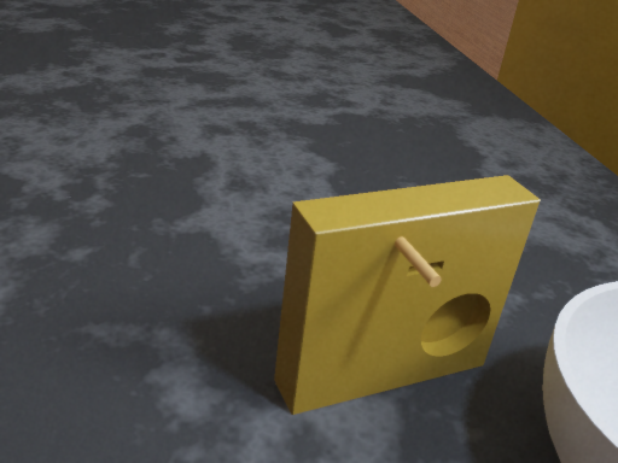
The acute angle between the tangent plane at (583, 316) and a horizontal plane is 86 degrees.
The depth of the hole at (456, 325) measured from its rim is 10 mm.
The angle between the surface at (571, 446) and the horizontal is 78 degrees.
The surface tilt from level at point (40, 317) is 0 degrees.
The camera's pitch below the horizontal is 33 degrees.
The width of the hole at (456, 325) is 37 mm.
